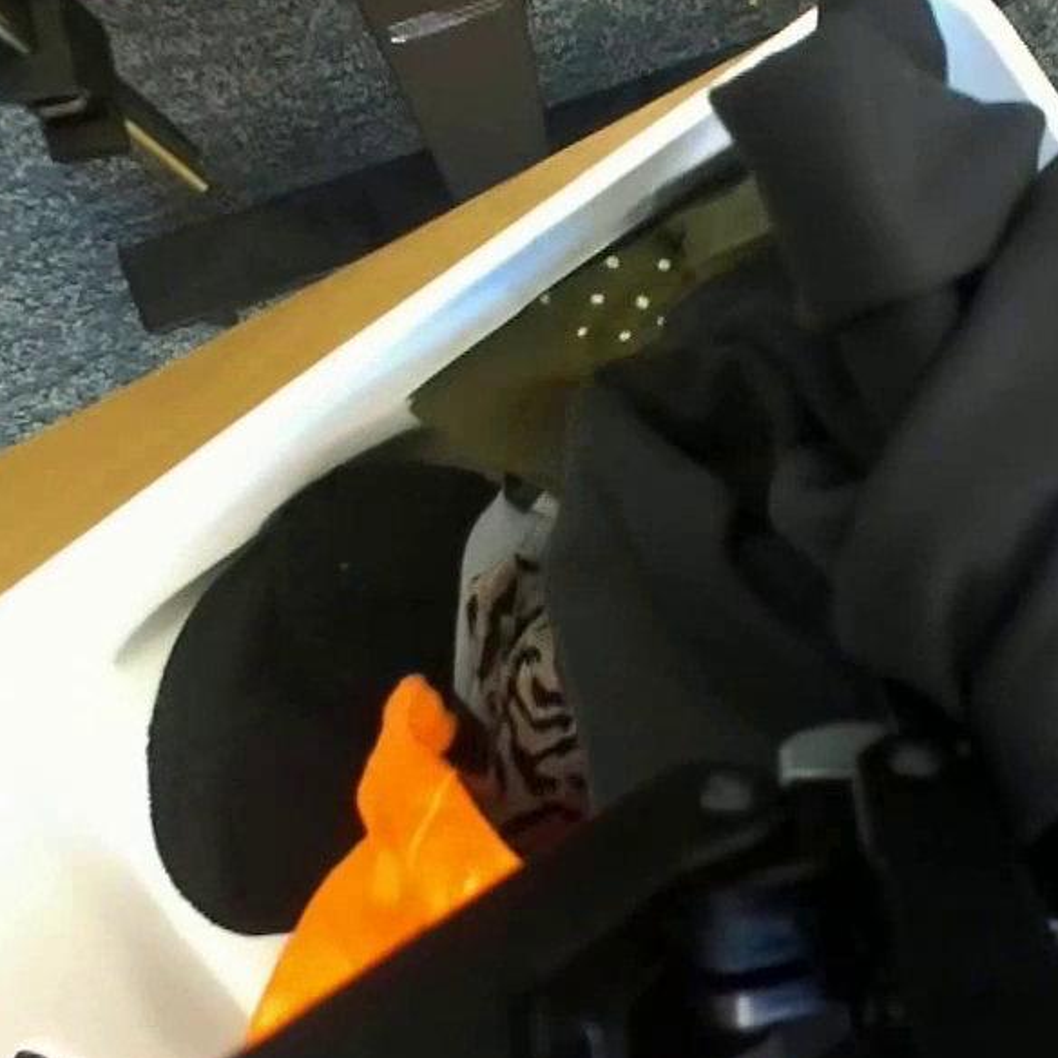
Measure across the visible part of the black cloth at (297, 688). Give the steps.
Actual size: about 16.0 cm
Opposite edges: (174, 881), (439, 466)
Size in the image = sqrt((439 - 174)^2 + (881 - 466)^2) = 492 px
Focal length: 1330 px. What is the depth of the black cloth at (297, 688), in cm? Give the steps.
Depth = focal length * actual size / size in the image = 1330 * 16.0 / 492 = 43.3 cm
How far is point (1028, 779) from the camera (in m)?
0.129
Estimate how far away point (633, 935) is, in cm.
10.3
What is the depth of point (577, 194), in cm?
33.1
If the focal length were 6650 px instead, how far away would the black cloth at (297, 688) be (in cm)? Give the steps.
Depth = focal length * actual size / size in the image = 6650 * 16.0 / 492 = 216.3 cm
